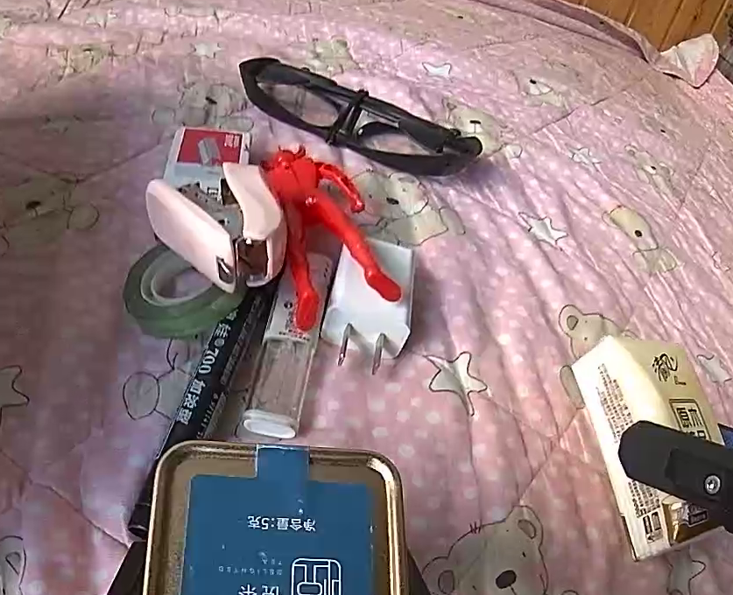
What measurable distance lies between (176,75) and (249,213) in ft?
0.668

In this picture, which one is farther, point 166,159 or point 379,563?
point 166,159

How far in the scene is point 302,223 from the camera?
22.1cm

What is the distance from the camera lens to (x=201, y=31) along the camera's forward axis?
378 mm

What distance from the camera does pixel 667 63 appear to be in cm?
72.8

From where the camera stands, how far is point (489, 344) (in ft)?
0.735

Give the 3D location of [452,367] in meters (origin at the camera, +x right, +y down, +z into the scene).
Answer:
(0.034, 0.027, 0.211)

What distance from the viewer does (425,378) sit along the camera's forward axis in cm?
20.2

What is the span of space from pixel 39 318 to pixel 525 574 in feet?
0.665

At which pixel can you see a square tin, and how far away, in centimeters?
(274, 564), 8.4 centimeters

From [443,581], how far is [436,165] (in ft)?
0.671

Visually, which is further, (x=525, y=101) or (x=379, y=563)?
(x=525, y=101)

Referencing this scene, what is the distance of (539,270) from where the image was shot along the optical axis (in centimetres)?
26.6

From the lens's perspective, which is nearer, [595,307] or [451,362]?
[451,362]

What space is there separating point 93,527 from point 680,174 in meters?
0.514

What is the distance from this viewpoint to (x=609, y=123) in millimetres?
446

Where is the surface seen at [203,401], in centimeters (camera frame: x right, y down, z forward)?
(-5.2, 3.2, 16.3)

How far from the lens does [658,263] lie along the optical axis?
1.027ft

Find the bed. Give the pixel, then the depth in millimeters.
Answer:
(576,110), 441 millimeters
